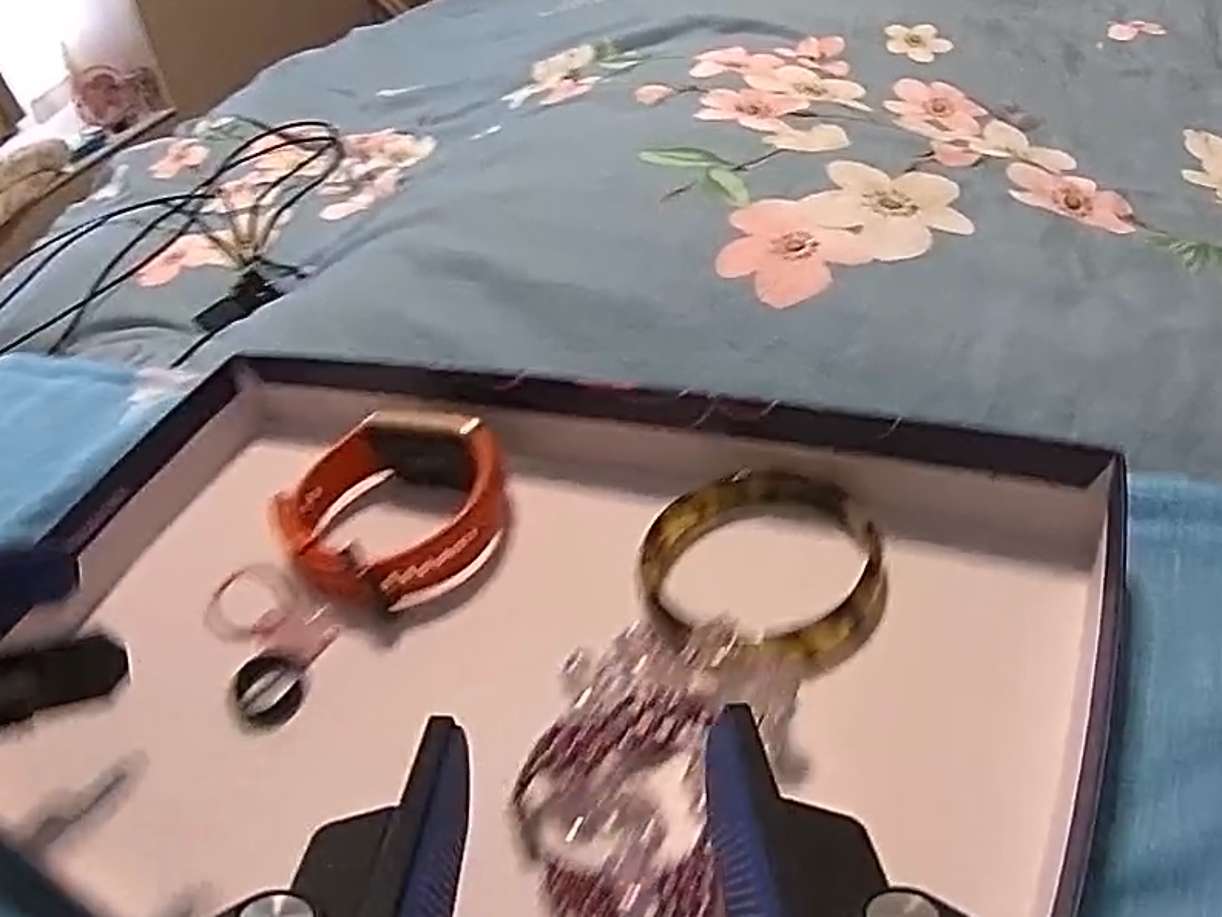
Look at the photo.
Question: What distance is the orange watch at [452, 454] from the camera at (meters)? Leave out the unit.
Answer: 0.277

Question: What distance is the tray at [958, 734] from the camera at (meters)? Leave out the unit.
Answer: 0.190

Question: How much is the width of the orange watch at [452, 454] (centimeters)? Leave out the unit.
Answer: 6.7

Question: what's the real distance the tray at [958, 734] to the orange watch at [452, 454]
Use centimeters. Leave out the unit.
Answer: 16.1

